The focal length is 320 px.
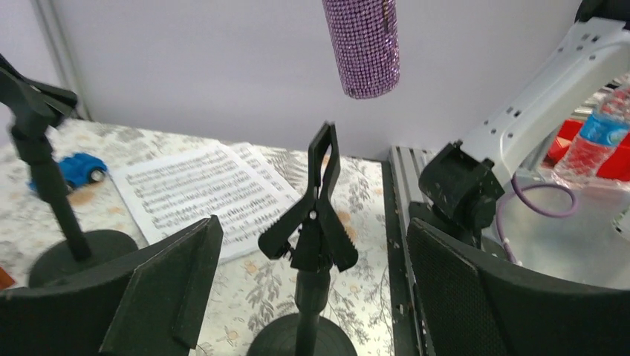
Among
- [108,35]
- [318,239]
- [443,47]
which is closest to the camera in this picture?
[318,239]

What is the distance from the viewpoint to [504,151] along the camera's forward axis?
348mm

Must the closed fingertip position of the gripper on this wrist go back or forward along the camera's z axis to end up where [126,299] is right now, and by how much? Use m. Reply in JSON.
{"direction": "back", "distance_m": 0.073}

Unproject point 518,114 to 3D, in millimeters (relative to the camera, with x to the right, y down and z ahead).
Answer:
(226, -75, 353)

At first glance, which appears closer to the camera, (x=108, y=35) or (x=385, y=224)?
(x=385, y=224)

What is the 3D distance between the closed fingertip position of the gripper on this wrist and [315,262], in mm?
26

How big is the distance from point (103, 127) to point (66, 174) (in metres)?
0.242

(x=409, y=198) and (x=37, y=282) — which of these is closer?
(x=37, y=282)

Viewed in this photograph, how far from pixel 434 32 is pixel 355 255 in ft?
1.874

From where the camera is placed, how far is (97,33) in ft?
2.137

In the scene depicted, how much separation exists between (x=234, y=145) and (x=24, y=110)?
413 millimetres

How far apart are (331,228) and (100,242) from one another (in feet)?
1.186

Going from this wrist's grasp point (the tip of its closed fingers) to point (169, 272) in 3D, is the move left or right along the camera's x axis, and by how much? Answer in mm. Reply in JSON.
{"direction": "left", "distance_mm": 43}

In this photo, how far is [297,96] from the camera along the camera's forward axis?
2.244 ft

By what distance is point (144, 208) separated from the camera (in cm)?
47.6

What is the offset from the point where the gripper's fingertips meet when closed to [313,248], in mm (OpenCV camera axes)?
(1, 15, 13)

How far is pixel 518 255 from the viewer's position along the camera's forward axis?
0.460 meters

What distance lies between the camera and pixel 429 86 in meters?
0.647

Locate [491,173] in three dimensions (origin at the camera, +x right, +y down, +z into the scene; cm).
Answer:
(19.4, -0.8, 35.1)

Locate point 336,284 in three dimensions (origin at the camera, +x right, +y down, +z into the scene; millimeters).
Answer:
(25, 127, 393)

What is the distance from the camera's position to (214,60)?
66.0 cm

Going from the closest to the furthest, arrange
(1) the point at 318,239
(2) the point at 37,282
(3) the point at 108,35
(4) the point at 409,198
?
(1) the point at 318,239
(2) the point at 37,282
(4) the point at 409,198
(3) the point at 108,35

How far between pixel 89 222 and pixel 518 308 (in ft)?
1.717

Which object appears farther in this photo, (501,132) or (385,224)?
(385,224)

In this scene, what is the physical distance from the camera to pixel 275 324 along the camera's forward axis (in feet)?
1.085

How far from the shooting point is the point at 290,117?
0.711 meters

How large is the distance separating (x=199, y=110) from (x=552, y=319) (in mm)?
757
